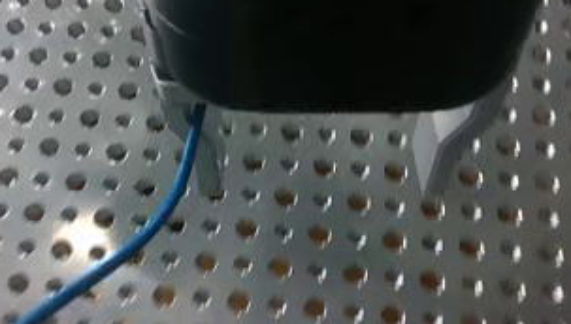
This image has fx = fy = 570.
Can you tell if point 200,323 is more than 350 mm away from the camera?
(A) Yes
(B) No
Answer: B
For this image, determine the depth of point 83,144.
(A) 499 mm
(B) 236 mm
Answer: B
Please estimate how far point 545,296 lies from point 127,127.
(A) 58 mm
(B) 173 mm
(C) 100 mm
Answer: B
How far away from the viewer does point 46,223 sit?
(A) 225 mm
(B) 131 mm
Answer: A
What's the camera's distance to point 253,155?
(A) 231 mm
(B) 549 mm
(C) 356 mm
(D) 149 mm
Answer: A
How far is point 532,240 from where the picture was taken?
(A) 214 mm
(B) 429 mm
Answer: A
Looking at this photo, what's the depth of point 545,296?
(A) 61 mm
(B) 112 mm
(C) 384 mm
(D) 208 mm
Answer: D
